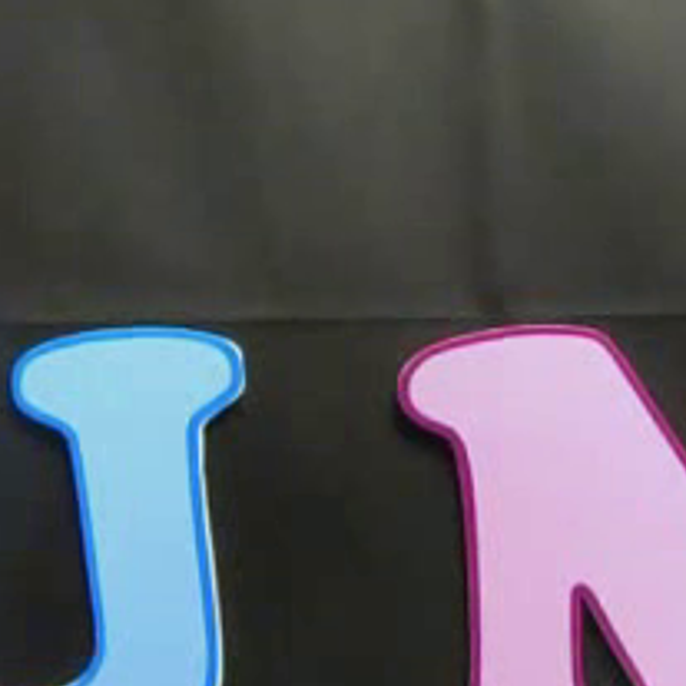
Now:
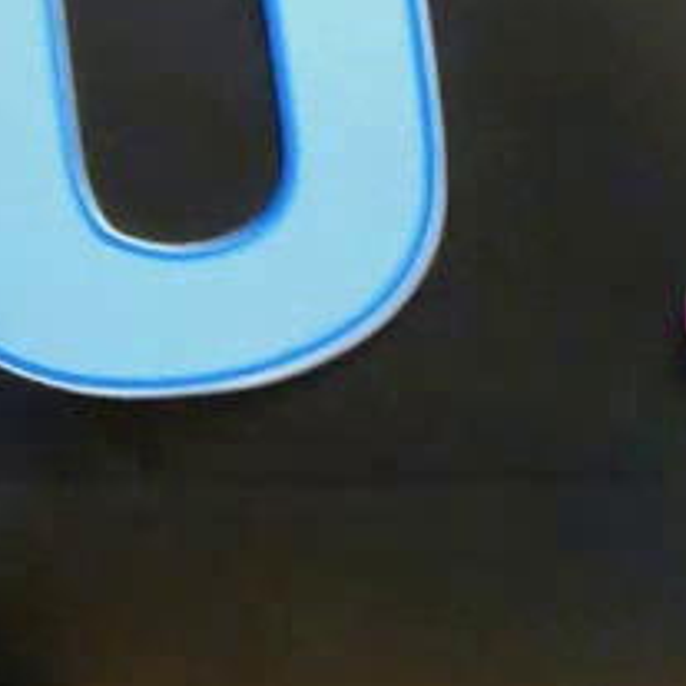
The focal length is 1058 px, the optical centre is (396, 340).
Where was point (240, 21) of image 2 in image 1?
[60, 521]
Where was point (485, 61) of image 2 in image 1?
[255, 558]
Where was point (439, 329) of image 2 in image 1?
out of view
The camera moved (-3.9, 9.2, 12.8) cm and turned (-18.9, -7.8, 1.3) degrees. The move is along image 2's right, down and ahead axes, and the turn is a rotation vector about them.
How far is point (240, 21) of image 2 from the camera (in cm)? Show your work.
Same point in image 1: (60, 521)
Lens distortion: too large to triangulate
Estimated depth ≈ 48.9 cm
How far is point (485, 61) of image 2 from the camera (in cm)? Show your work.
Same point in image 1: (255, 558)
Lens distortion: too large to triangulate
Estimated depth ≈ 48.5 cm
